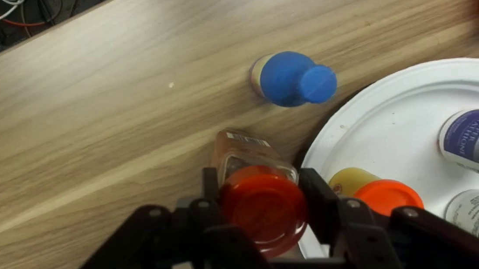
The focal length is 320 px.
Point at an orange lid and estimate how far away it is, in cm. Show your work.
Position in the image: (262, 202)
Edges: (233, 173), (299, 238)
Apparent size = √((299 − 233)² + (238 − 173)²) = 93 px
Real size ≈ 4.4 cm
Distance from the camera = focal length × real size / apparent size = 320 × 4.4 / 93 = 15.1 cm
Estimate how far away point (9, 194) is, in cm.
27.3
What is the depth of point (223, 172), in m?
0.170
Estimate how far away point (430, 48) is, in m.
0.243
